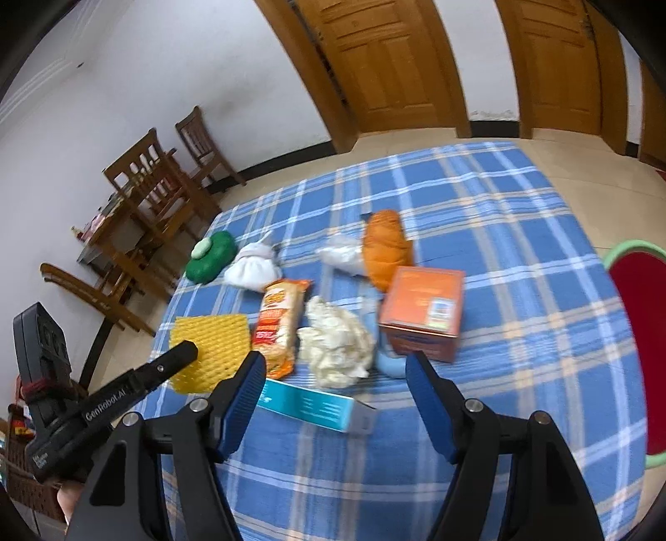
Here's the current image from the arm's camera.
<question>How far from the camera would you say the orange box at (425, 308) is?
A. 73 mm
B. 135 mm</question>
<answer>B. 135 mm</answer>
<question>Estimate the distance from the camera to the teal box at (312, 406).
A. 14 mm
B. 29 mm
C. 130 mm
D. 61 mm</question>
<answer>C. 130 mm</answer>
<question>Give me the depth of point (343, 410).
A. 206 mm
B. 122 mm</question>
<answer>B. 122 mm</answer>
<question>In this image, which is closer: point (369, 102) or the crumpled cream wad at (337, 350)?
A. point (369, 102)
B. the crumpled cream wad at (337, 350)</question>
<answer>B. the crumpled cream wad at (337, 350)</answer>
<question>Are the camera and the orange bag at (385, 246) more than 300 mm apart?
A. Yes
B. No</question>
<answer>B. No</answer>
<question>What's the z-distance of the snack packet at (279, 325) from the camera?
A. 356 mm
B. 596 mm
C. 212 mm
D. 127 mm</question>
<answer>C. 212 mm</answer>
